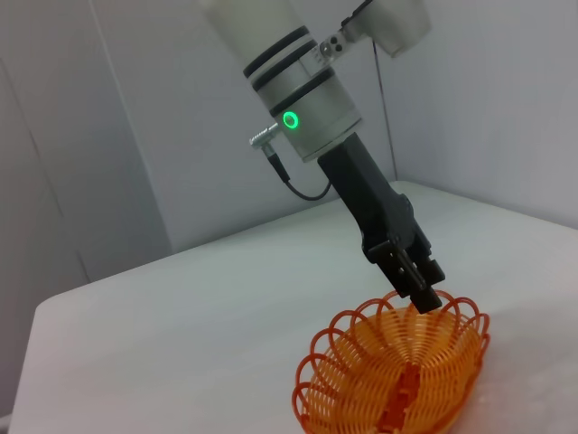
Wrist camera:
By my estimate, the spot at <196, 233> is 86 centimetres from the camera.
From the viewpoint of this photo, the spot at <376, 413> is 37 centimetres away.
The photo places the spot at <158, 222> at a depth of 122 centimetres.
